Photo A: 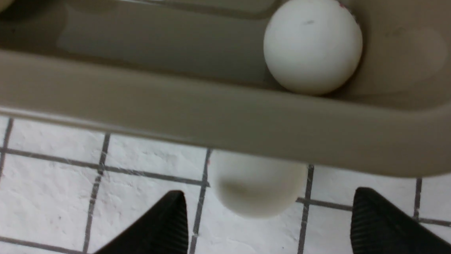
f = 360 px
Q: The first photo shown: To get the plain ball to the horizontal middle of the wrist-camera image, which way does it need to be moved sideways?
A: left
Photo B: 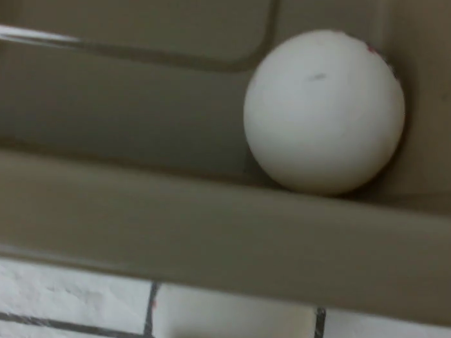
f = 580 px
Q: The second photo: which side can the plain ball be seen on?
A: right
